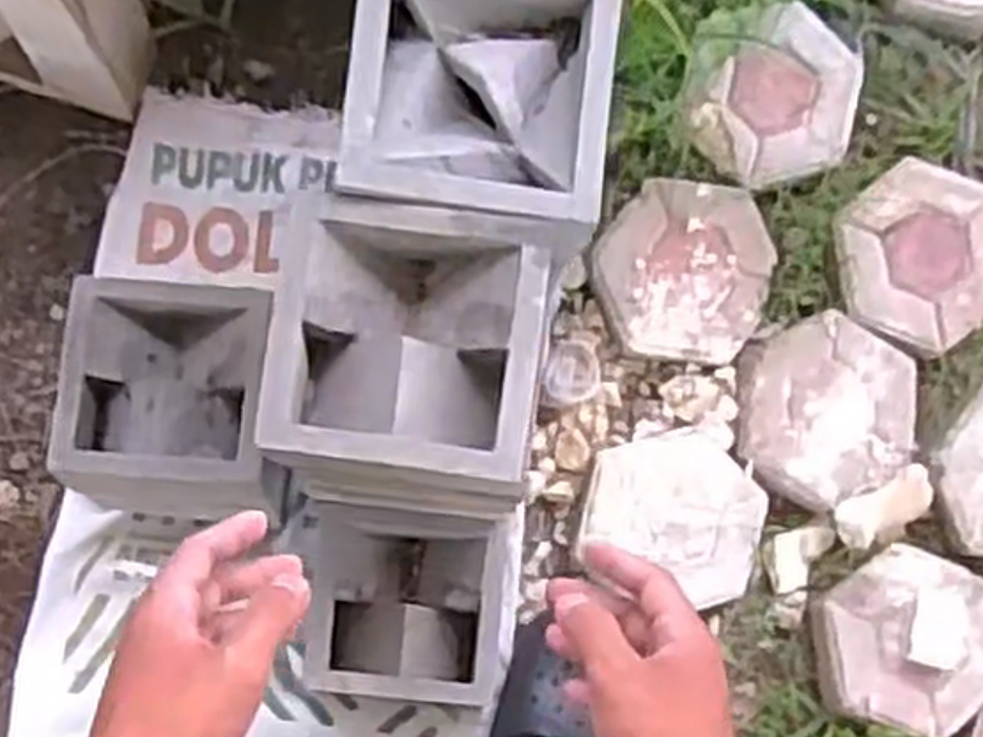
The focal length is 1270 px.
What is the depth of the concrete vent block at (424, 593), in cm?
137.1
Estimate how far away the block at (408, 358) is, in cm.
97.8
